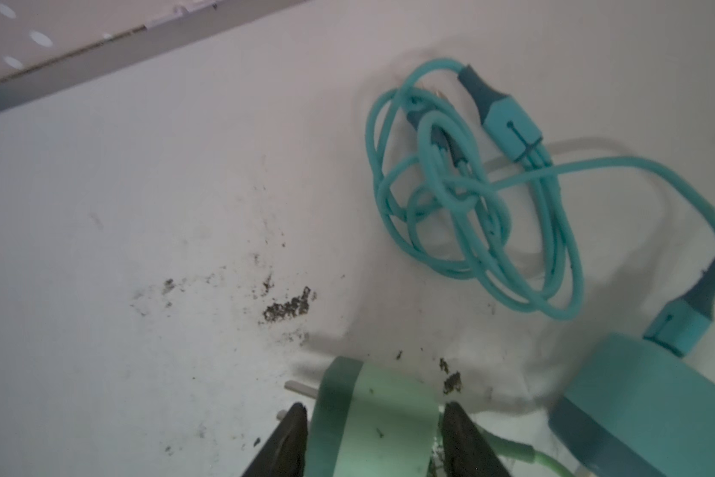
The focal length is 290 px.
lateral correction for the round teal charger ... Right.
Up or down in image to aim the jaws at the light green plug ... Down.
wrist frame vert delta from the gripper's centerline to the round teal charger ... Down by 0.2 centimetres.
